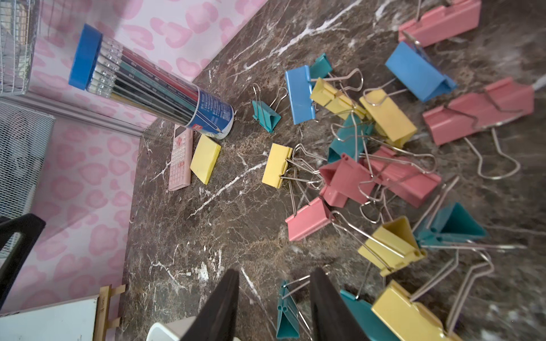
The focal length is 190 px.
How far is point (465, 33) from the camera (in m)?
0.156
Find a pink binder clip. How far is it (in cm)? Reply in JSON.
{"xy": [444, 22], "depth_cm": 15.4}
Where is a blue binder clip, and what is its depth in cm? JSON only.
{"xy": [408, 63], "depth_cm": 16.0}
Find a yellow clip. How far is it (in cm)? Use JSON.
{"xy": [279, 153], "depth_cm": 24.4}
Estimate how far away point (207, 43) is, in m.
0.457
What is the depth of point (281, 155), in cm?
24.3
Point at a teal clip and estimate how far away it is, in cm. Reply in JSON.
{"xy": [287, 315], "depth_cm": 17.1}
